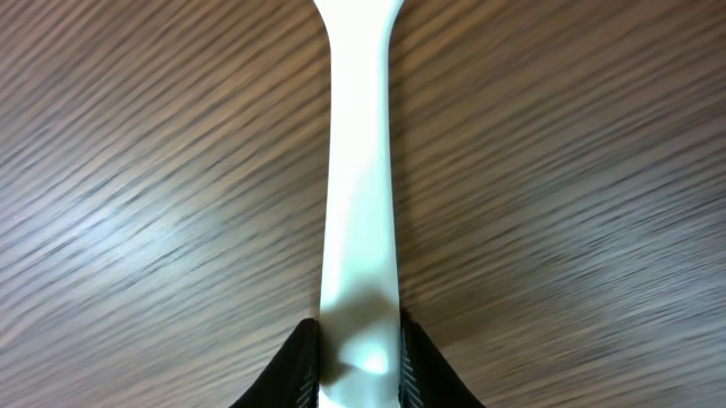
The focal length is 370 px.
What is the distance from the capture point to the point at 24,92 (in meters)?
0.093

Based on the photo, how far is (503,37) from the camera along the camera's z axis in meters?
0.077

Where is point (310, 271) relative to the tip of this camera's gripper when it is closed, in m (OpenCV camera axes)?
(-0.013, -0.017, 0.000)

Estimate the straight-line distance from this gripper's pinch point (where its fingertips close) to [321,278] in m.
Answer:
0.018

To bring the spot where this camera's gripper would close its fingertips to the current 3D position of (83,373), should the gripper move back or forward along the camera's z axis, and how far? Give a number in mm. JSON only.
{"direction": "forward", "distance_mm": 18}

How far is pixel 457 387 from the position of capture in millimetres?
61

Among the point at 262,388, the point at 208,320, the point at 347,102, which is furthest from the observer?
the point at 208,320

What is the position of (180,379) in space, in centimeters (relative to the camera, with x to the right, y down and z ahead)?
(-5.3, 5.3, 10.9)

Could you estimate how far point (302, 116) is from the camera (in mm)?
86

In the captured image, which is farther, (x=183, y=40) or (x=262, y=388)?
(x=183, y=40)

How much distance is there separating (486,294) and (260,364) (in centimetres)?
6.5

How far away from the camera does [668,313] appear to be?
3.42 inches

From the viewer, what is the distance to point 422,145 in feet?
0.276

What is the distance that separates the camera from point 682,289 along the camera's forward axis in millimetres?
85

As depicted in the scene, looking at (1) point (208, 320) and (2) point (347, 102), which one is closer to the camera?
(2) point (347, 102)

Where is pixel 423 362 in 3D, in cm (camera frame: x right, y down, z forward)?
(1.2, 3.1, 7.0)

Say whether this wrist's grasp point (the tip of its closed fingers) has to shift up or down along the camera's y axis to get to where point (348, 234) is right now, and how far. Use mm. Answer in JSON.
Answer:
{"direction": "up", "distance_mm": 28}

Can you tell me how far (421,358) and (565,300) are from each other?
1.68 inches

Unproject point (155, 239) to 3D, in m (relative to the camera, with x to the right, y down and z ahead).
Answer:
(-0.055, 0.010, 0.098)

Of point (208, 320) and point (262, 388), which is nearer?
point (262, 388)

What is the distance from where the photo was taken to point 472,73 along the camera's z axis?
0.260 feet

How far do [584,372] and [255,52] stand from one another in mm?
113

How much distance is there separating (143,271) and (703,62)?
0.140m

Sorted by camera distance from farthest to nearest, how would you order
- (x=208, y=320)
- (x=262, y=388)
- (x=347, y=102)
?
(x=208, y=320) > (x=347, y=102) > (x=262, y=388)

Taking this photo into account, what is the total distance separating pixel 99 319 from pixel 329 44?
102mm

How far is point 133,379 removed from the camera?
0.111m
